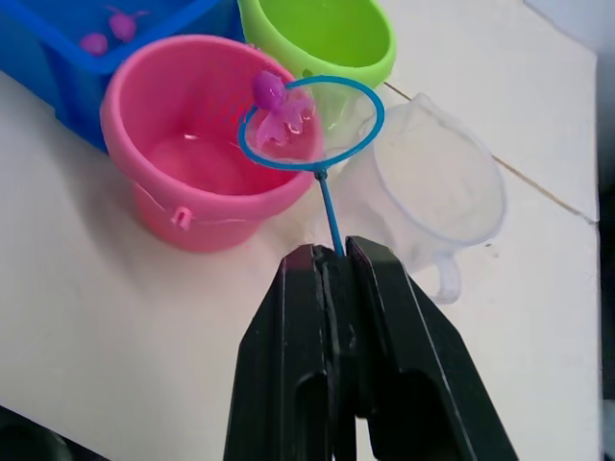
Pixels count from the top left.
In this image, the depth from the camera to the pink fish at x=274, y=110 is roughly 18.3 cm.
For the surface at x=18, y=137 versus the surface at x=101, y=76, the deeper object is the surface at x=18, y=137.
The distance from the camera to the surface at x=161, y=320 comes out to 21.5 cm.
